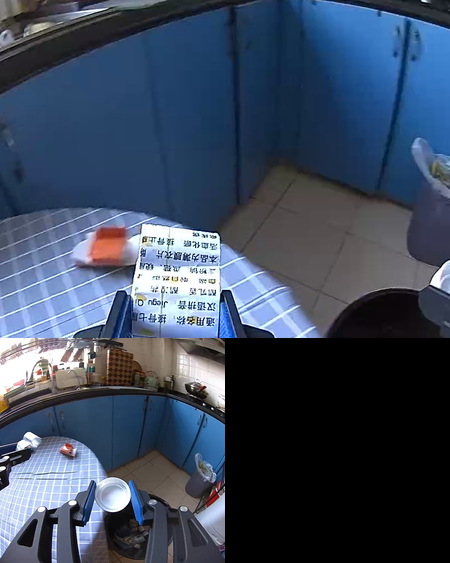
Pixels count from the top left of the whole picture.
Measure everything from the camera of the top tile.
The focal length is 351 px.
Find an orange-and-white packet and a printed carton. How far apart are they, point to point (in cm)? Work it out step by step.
Orange-and-white packet: pixel (106, 247), depth ≈ 33.1 cm
Printed carton: pixel (177, 304), depth ≈ 11.1 cm
Gap in the image plane ≈ 6.5 cm
Depth gap = 33.1 − 11.1 = 22.0 cm
Total distance = √(gap in the image plane² + depth gap²) = √(6.5² + 22.0²) = 22.9 cm
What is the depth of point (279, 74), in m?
1.17
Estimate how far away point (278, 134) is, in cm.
134.8
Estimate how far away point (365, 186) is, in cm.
122.0
